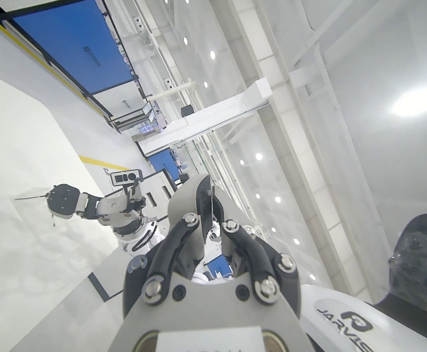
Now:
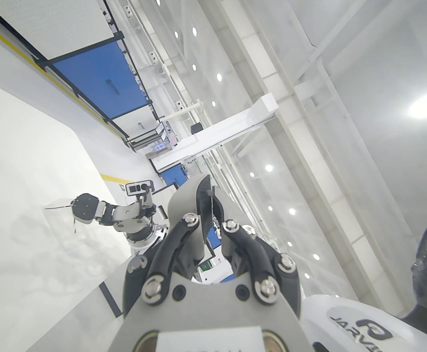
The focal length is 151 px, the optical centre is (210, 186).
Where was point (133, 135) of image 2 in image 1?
[117, 114]
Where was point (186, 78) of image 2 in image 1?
[177, 53]
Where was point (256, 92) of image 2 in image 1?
[251, 75]
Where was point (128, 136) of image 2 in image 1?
[111, 115]
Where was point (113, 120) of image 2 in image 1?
[94, 95]
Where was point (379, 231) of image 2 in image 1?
[355, 220]
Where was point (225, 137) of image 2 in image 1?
[217, 123]
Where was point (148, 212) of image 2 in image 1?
[137, 206]
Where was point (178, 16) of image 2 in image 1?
out of view
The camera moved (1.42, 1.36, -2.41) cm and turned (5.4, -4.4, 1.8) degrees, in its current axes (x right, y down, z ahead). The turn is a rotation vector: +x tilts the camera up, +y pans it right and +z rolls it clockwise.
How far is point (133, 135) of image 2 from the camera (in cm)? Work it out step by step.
In image 1: (117, 114)
Lens distortion: small
Corrected for the turn = (117, 114) rotated by (-5.4, 4.4, -1.8) degrees = (134, 136)
Disparity in x = 134 - 133 = 1 px, too small to triangulate
Depth: about 353.0 cm
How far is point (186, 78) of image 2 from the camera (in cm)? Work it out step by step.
In image 1: (177, 53)
Lens distortion: small
Corrected for the turn = (177, 53) rotated by (-5.4, 4.4, -1.8) degrees = (187, 79)
Disparity in x = 187 - 186 = 1 px, too small to triangulate
Depth: about 489.1 cm
